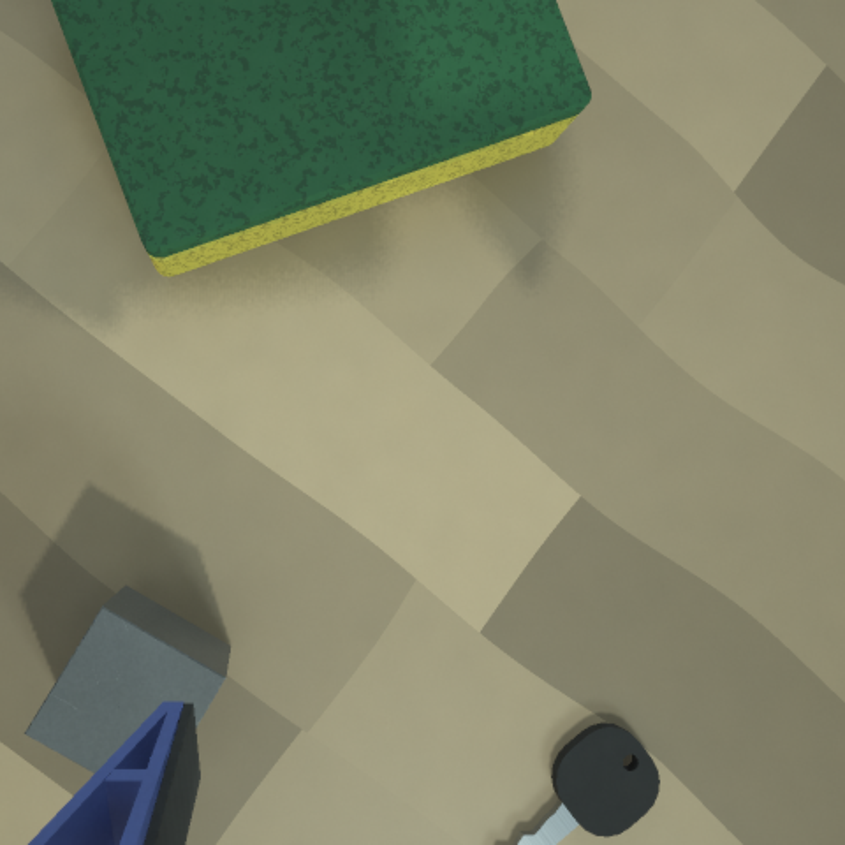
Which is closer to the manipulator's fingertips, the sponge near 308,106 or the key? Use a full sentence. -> Of the sponge near 308,106 and the key, the manipulator's fingertips sit nearer to the key.
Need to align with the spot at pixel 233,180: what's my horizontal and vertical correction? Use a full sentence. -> The alignment correction needed for the spot at pixel 233,180 in the tool frame is 5.0 cm left and 6.3 cm up.
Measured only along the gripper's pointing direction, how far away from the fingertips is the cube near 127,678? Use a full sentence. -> To be level with the cube near 127,678, the gripper must still advance 4.7 cm.
